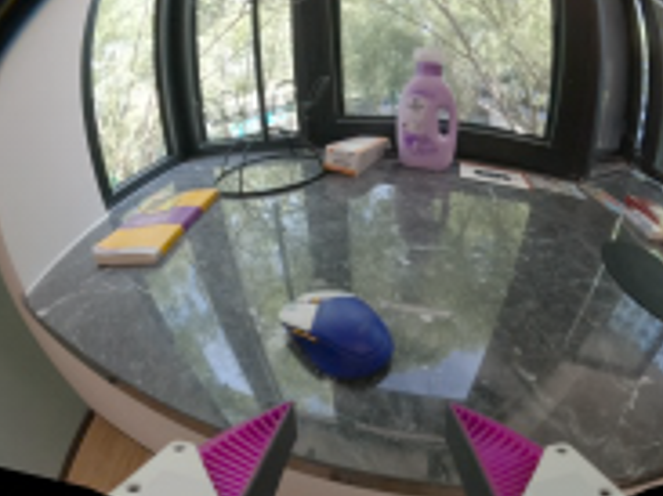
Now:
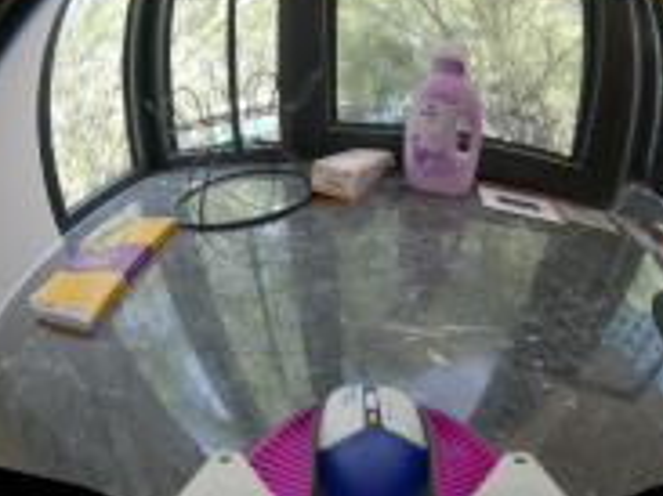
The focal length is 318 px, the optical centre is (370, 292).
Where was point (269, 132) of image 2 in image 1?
[289, 122]
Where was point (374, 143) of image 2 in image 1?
[374, 130]
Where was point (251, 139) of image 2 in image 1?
[275, 129]
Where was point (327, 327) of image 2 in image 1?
[333, 247]
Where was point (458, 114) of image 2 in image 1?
[437, 106]
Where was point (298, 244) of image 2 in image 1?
[314, 203]
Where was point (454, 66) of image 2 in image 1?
[433, 69]
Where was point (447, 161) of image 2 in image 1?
[430, 142]
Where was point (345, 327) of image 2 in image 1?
[345, 247]
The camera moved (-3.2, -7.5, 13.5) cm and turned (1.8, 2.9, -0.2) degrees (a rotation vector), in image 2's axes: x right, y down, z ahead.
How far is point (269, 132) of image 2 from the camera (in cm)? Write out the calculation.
Same point in image 1: (289, 122)
Lens distortion: too large to triangulate
Depth by eye ≈ 63.9 cm
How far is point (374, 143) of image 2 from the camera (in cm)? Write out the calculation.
Same point in image 1: (374, 130)
Lens distortion: too large to triangulate
Depth by eye ≈ 58.3 cm
